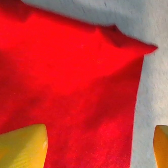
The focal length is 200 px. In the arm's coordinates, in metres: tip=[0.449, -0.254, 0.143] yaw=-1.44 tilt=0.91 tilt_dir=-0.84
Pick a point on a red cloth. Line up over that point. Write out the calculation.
Red cloth: at (36, 83)
Going straight down, the gripper lands at: (13, 103)
Error right in the picture ≈ 0.020 m
Error up in the picture ≈ 0.015 m
Picture right, in the arm's axes = (cos(yaw), sin(yaw)) = (cos(-1.44), sin(-1.44)) = (0.130, -0.991)
Picture up, in the arm's axes = (-sin(yaw), cos(yaw)) = (0.991, 0.130)
Move = error right * picture right + error up * picture up = 0.020 * (0.130, -0.991) + 0.015 * (0.991, 0.130) = (0.017, -0.018) m
Goal = tip + move = (0.449, -0.254) + (0.017, -0.018) = (0.466, -0.272) m
Distance to move = sqrt(0.017^2 + (-0.018)^2) = 0.025 m
Lined up before the move (within 0.02 m)? 0.025 >= 0.02, so no
